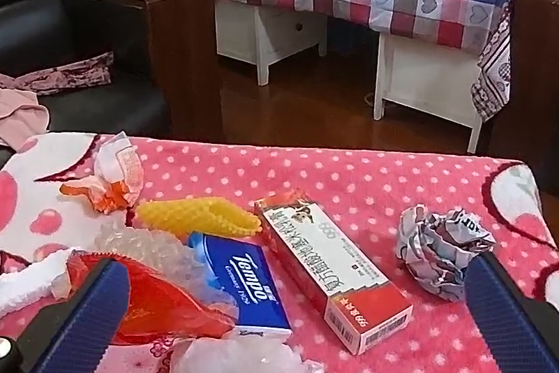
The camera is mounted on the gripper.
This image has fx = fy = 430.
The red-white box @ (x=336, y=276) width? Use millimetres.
I'd put it at 47mm.
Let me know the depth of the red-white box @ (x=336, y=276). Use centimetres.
Maybe 26cm.
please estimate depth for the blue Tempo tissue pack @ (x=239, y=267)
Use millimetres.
It's about 259mm away.
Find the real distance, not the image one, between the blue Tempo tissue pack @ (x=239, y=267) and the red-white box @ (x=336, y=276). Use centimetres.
About 6cm apart.
